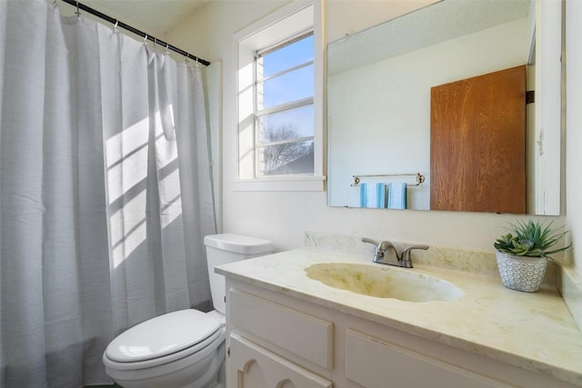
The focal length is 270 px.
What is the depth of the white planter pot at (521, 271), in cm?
77.5
